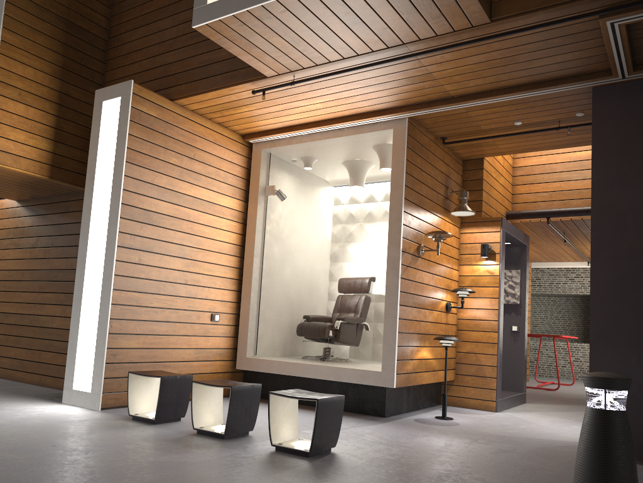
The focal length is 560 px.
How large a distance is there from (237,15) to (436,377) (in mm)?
4224

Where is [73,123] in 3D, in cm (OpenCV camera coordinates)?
(-270, -159, 606)

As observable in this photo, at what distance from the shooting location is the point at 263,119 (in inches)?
238

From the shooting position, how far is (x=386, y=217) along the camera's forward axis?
7499mm

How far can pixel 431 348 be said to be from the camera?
613 cm

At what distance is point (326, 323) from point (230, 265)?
1316mm

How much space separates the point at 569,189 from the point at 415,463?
541 cm

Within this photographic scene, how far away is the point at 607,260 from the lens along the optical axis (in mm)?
4606

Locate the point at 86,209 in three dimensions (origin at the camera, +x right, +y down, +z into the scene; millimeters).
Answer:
(-2288, -587, 5426)

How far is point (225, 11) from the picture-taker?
4.05m

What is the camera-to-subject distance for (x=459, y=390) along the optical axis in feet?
22.1

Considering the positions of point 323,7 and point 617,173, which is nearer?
point 323,7

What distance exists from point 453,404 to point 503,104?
3.52 m

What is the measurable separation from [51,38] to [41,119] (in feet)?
2.91

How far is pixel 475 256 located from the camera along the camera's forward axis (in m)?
6.83

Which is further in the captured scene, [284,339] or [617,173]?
[284,339]

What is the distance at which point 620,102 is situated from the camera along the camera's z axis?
470 centimetres

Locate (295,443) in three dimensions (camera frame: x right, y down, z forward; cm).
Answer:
(-18, 120, 384)

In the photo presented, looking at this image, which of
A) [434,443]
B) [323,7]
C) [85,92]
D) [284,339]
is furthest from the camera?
[284,339]

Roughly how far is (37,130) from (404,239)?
154 inches

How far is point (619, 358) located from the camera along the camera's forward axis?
4474 mm

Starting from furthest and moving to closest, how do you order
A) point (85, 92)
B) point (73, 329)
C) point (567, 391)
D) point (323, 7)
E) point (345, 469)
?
1. point (567, 391)
2. point (85, 92)
3. point (73, 329)
4. point (323, 7)
5. point (345, 469)

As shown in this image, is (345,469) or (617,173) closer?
(345,469)
